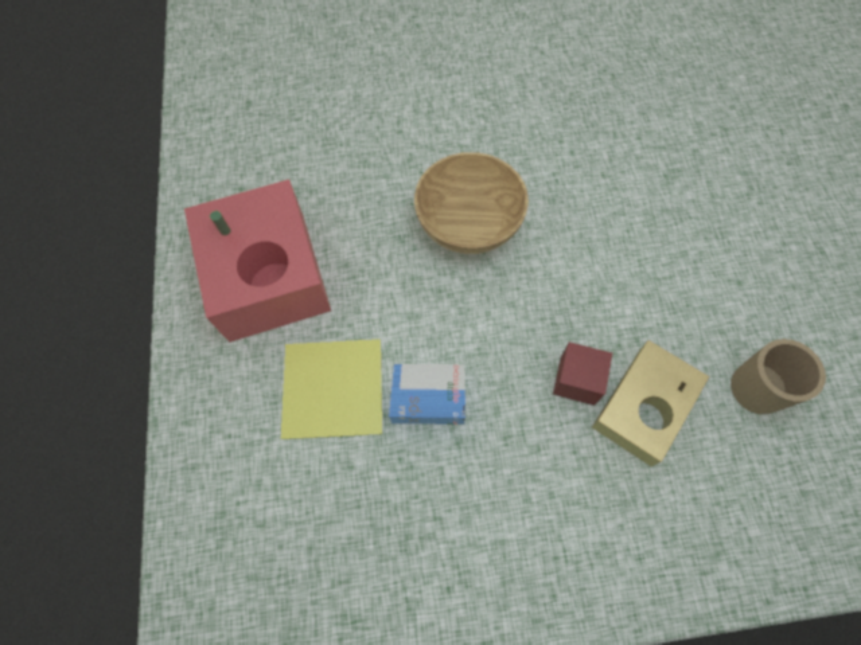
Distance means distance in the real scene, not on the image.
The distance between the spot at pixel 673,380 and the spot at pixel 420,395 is 19.4 cm.
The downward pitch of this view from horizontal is 67 degrees.
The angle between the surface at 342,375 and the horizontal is 0 degrees.
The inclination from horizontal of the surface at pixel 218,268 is 0 degrees.
